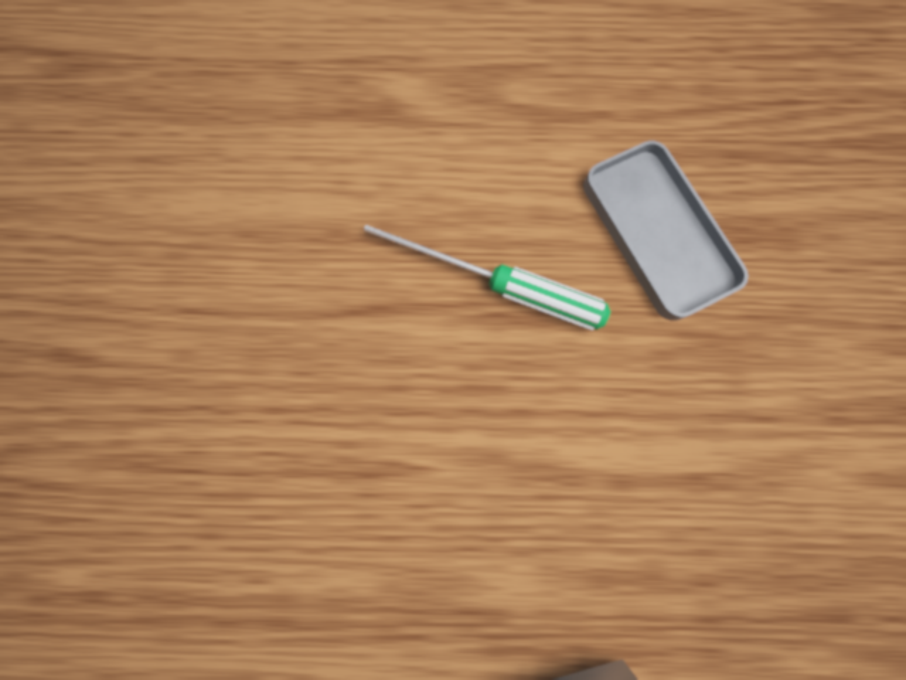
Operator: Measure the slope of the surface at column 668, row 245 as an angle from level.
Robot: Approx. 0°
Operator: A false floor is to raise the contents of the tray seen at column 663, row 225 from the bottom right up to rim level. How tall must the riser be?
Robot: Approx. 0.9 cm
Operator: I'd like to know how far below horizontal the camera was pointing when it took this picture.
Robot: Approx. 78°
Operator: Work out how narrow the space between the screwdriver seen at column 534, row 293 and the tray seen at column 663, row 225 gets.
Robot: Approx. 2.8 cm
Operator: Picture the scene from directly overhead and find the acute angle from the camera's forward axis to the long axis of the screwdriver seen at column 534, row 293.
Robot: Approx. 71°
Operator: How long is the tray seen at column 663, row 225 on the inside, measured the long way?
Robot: Approx. 9.9 cm
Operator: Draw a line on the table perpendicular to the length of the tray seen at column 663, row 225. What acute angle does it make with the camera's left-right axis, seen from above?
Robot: Approx. 29°
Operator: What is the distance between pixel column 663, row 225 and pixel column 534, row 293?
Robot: Approx. 9.5 cm
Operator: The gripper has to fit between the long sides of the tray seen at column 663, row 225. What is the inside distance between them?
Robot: Approx. 4.9 cm
